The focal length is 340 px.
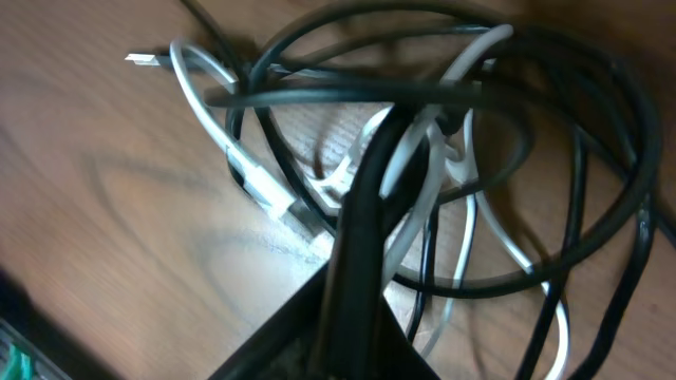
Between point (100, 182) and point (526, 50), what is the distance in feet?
0.812

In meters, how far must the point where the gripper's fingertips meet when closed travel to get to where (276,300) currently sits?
0.107

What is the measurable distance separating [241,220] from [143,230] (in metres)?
0.080

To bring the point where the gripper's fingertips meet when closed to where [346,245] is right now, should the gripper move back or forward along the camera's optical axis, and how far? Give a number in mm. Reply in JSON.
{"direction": "back", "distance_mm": 24}

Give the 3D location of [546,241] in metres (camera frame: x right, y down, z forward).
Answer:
(0.084, 0.021, 0.135)

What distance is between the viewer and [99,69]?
19.8 cm

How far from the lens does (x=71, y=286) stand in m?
0.267

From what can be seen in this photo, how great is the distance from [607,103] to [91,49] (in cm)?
25.3

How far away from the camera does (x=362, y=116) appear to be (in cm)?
14.9

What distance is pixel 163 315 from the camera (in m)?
0.234

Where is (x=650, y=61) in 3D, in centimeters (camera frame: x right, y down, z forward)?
(10.2, -4.1, 11.0)

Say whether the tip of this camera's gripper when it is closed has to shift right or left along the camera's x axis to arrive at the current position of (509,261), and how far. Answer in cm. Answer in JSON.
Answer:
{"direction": "right", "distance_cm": 7.3}

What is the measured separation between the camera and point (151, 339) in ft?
0.806

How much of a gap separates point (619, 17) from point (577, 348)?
4.97 inches

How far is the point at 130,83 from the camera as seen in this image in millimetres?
192

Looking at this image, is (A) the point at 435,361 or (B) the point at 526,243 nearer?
(B) the point at 526,243

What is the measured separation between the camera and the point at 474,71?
125mm

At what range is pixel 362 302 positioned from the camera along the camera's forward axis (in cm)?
6.2

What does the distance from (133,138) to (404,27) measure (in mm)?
165

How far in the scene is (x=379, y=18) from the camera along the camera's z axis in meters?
0.137

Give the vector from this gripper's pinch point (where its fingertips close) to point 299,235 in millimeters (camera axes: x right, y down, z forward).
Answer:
(-18, -11, 81)

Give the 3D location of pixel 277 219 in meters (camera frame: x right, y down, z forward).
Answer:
(-0.030, 0.016, 0.178)

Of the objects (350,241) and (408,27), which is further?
(408,27)

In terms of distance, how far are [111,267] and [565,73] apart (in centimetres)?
28.6

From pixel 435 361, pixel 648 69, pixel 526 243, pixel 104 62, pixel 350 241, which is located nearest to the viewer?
pixel 350 241

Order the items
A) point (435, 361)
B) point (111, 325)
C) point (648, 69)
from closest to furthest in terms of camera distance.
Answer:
1. point (648, 69)
2. point (435, 361)
3. point (111, 325)

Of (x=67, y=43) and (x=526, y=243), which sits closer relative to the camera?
(x=526, y=243)
